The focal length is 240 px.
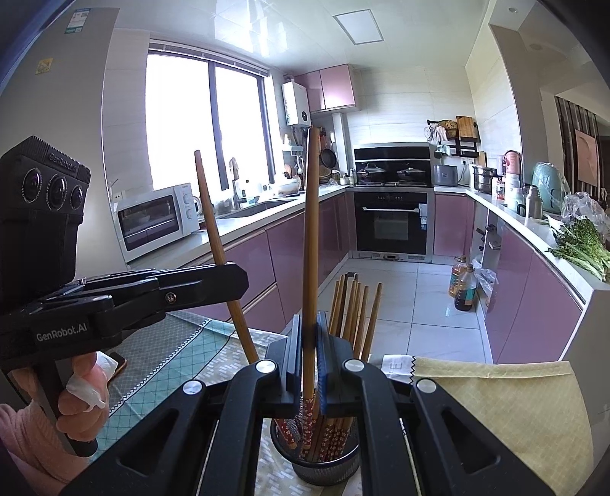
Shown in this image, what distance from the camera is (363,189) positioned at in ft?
7.370

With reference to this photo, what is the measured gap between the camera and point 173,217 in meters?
0.913

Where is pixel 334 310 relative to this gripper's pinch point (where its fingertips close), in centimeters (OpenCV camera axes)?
(2.5, 0.7, 8.7)

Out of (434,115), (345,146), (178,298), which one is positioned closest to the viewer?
(178,298)

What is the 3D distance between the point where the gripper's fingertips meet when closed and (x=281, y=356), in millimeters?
42

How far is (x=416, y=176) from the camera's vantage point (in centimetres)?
209.5

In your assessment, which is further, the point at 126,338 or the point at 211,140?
the point at 211,140

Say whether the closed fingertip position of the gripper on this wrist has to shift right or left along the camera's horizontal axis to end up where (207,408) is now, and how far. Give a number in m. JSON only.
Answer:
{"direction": "left", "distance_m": 0.035}

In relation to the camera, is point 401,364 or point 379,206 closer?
point 401,364

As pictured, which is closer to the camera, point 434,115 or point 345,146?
point 434,115

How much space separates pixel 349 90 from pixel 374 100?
376mm

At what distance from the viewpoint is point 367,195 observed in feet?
7.406

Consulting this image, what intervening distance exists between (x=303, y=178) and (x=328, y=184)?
0.312 meters

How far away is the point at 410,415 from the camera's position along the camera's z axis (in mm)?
61

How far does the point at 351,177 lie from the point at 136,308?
2.777 m

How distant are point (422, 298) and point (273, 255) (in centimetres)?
123.6

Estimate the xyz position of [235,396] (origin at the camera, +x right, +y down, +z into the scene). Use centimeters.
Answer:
(-2.2, 4.2, 6.3)

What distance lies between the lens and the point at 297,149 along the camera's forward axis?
2.311 m

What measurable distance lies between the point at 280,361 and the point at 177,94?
1.929 m

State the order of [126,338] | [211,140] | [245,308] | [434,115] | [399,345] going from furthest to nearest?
1. [434,115]
2. [211,140]
3. [399,345]
4. [245,308]
5. [126,338]

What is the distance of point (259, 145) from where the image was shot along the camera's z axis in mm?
2182

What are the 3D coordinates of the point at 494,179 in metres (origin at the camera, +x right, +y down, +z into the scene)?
(1.473, -0.665, 1.304)

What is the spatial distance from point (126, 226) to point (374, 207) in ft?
7.013

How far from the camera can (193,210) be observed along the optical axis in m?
1.022

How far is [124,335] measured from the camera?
1.542ft

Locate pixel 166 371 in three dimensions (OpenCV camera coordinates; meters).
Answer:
(-0.270, 0.207, 0.358)

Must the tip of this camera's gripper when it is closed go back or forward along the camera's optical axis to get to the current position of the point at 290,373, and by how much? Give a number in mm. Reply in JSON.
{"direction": "back", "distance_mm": 50}
